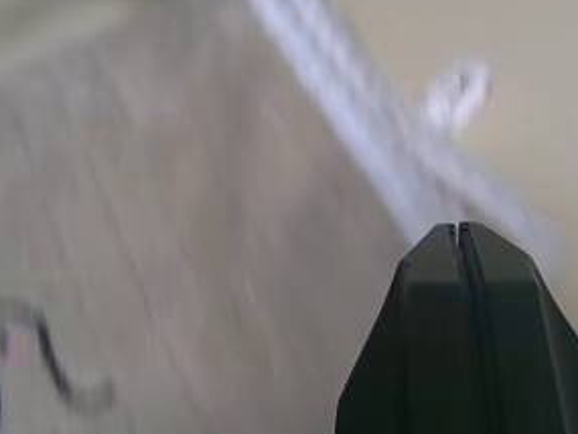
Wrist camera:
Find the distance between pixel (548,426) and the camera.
8.0 cm.
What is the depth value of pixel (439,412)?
8.3 cm.
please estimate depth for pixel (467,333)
9.2 cm.
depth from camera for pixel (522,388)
8.4 cm.
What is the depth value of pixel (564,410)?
8.2 cm.
